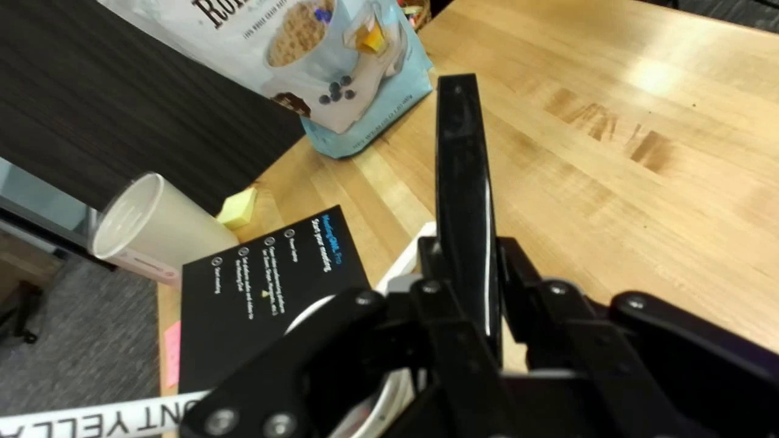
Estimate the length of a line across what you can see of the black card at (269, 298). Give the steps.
Actual span ≈ 17.0 cm
Opposite edges: (181, 333), (360, 263)
Apparent span = √((360 - 181)² + (333 - 263)²) = 192 px
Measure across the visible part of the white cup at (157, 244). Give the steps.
Actual span ≈ 8.8 cm
Opposite edges: (135, 272), (191, 201)
Apparent span = √((191 - 135)² + (272 - 201)²) = 90 px
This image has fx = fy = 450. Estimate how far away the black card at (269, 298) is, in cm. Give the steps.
Depth = focal length × actual span / apparent span = 450 × 17.0 / 192 = 39.8 cm
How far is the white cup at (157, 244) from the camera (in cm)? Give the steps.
Depth = focal length × actual span / apparent span = 450 × 8.8 / 90 = 44.0 cm
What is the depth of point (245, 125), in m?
0.793
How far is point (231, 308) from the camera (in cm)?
40.4
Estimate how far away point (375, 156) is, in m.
0.479
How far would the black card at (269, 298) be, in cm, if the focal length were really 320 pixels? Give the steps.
Depth = focal length × actual span / apparent span = 320 × 17.0 / 192 = 28.3 cm
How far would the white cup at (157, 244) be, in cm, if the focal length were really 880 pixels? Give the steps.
Depth = focal length × actual span / apparent span = 880 × 8.8 / 90 = 86.0 cm
